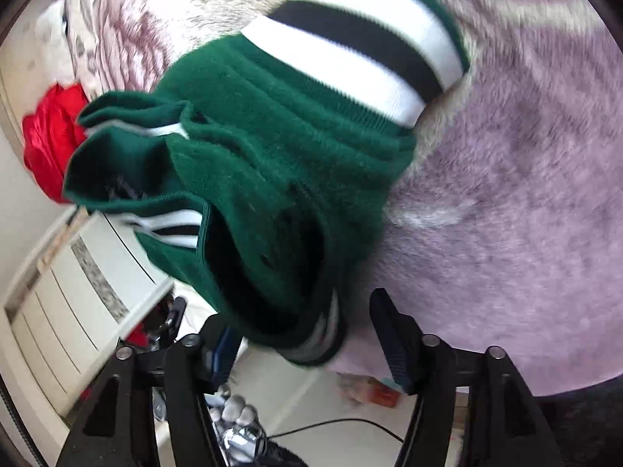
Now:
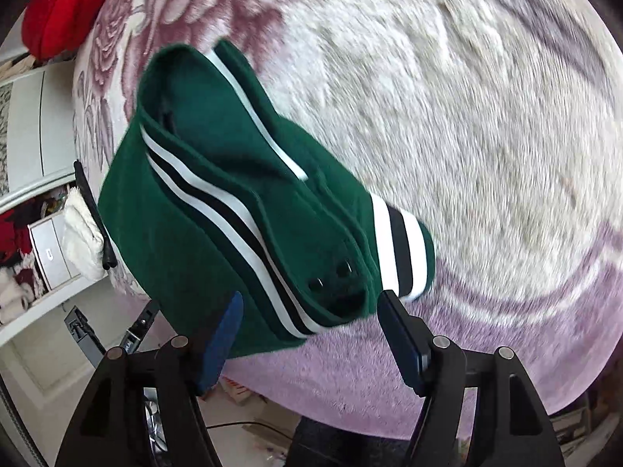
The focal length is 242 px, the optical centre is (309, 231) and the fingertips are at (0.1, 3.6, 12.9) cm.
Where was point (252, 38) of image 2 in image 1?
[149, 40]
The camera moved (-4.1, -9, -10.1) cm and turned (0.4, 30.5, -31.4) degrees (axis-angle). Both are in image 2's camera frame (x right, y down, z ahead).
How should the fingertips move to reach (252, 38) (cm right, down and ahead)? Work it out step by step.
Match in image 1: (149, 40)
Lens distortion: too large to triangulate
Depth by eye ≈ 18.1 cm
Right of the camera ≈ -5.8 cm
Down from the camera ≈ -19.6 cm
From the fingertips = (right, down, depth) − fingertips = (-5.8, -19.6, 18.1) − (0.1, 3.6, 12.9) = (-5.9, -23.2, 5.2) cm
Would closing now pinch that exact spot? no
